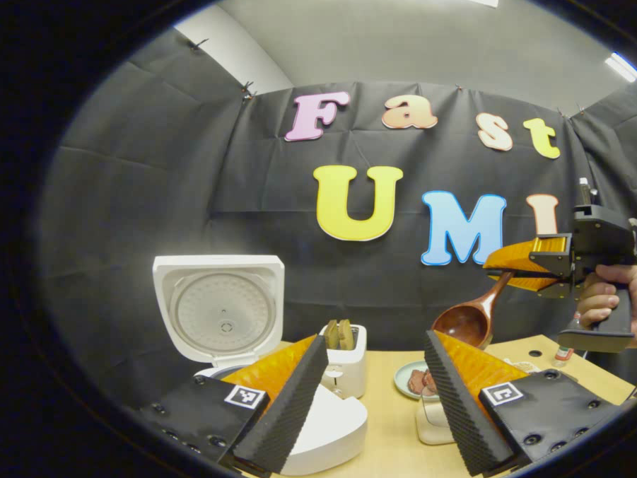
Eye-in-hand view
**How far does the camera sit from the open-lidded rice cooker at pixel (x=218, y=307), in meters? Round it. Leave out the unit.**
0.39

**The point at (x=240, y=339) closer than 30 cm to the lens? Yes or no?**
No.

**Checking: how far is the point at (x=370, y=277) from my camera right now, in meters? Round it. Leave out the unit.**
0.86

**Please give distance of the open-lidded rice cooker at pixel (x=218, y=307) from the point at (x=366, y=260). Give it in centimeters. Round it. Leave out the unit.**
62

